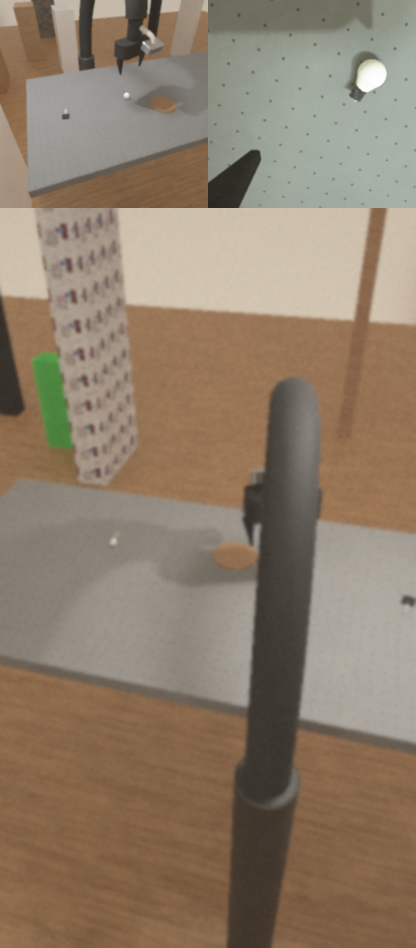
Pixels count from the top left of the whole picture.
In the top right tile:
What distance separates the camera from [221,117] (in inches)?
9.50

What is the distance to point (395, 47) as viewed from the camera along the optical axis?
194 mm

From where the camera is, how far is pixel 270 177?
26.6 centimetres

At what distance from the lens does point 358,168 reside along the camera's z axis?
24.9cm

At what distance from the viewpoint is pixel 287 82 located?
8.60 inches

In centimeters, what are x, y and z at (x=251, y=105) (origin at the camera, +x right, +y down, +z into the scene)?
(-5.4, 0.1, 23.3)

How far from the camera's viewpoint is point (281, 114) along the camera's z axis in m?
0.23

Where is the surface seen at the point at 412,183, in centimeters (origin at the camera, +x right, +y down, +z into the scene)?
(10.7, 8.5, 25.0)

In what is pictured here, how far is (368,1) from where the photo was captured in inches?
7.16

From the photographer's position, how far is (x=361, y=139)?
0.23 meters
